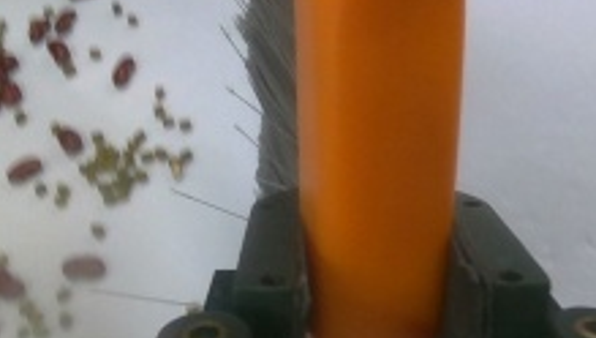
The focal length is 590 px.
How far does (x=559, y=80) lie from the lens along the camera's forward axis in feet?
0.774

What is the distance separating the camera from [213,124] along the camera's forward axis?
0.249 metres

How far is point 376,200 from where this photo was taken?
0.079 metres

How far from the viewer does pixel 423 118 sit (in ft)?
0.248

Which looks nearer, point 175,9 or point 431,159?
point 431,159

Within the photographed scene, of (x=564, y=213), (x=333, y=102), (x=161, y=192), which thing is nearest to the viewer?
(x=333, y=102)

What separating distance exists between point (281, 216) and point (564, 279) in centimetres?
13.6

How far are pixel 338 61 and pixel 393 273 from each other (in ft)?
0.101

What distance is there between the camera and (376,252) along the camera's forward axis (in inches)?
3.21

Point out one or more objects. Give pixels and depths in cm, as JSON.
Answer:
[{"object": "handle", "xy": [376, 148], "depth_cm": 7.7}]

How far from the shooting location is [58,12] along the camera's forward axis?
0.302 m

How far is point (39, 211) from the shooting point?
237 mm

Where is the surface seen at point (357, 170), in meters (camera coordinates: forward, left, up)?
(0.078, -0.008, 0.000)

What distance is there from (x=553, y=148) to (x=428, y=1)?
171mm

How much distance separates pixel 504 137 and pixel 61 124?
0.186m

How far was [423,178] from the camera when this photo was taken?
0.258ft

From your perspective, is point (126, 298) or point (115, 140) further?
point (115, 140)

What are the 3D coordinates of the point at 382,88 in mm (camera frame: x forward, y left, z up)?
(74, -11, 10)
